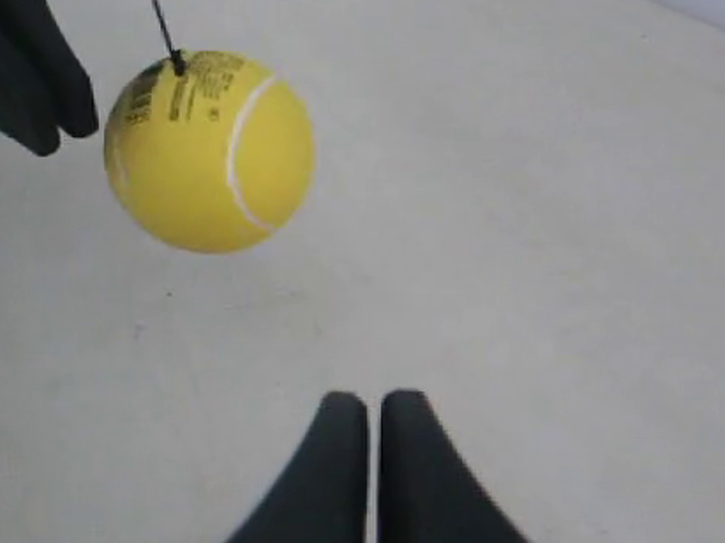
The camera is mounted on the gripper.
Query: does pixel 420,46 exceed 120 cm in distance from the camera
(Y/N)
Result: N.
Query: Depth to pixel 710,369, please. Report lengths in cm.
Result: ~30.6 cm.
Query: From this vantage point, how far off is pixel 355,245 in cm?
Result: ~39.7 cm.
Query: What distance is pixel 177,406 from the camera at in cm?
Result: ~32.8 cm.
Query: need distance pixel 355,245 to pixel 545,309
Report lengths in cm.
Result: ~9.6 cm.
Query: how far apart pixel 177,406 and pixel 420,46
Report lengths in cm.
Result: ~33.3 cm.
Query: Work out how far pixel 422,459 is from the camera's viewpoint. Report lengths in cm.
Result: ~9.6 cm.
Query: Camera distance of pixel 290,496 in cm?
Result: ~8.9 cm.
